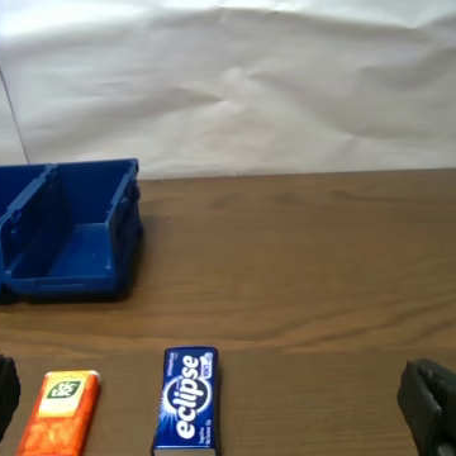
[INFO] the orange candy seen at <55, 436> left-right relation to gripper: Left.
[INFO] end effector advance needed to reach the orange candy seen at <55, 436>: 8.7 cm.
[INFO] Wrist camera up/down from the gripper axis toward the orange candy seen at <55, 436>: Down.
